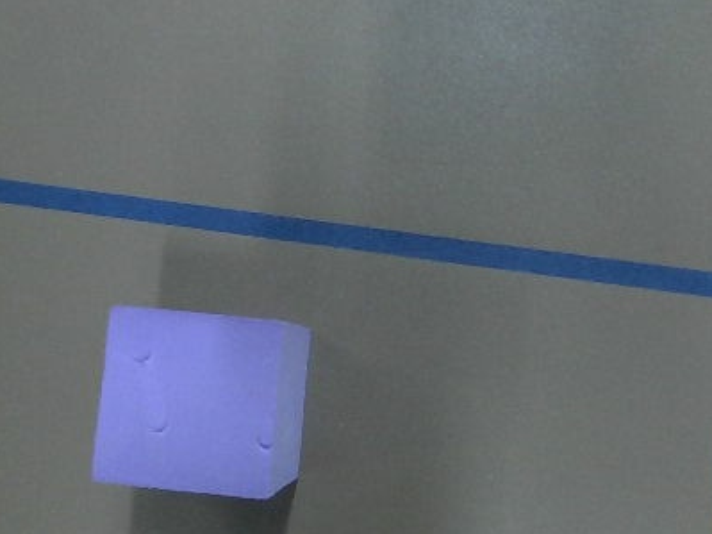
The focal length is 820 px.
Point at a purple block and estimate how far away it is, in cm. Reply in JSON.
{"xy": [202, 392], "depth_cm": 28.7}
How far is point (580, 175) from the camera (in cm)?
34.4
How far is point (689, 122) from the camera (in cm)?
34.3
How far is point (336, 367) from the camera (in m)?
0.344
